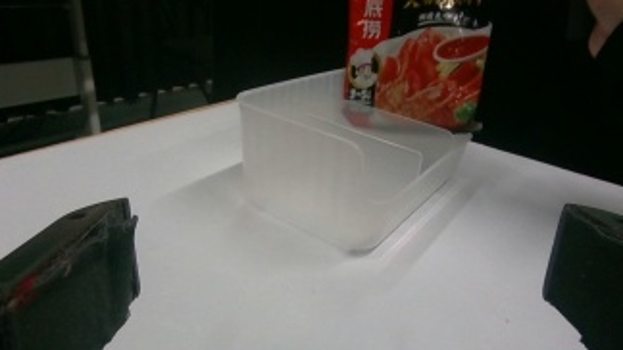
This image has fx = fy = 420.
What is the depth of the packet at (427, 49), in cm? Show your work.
Real size ≈ 13.6 cm
Edges: (348, 45), (485, 52)
Size in pixels = √((485 - 348)² + (52 - 45)²) = 137 px
Distance = focal length × real size / size in pixels = 420 × 13.6 / 137 = 41.7 cm
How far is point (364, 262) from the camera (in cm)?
31.5
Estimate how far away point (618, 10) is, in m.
0.31
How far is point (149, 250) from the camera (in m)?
0.30
